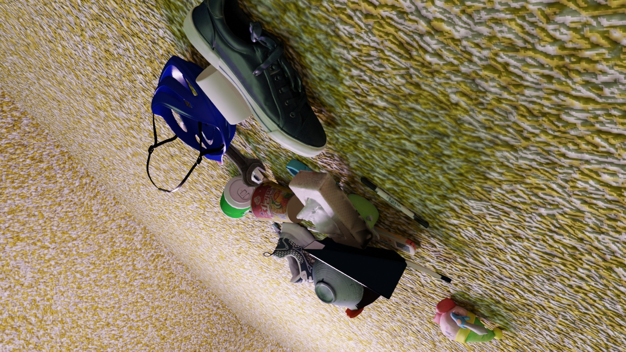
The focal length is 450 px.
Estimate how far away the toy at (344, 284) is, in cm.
108.7
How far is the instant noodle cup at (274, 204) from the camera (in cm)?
103.8
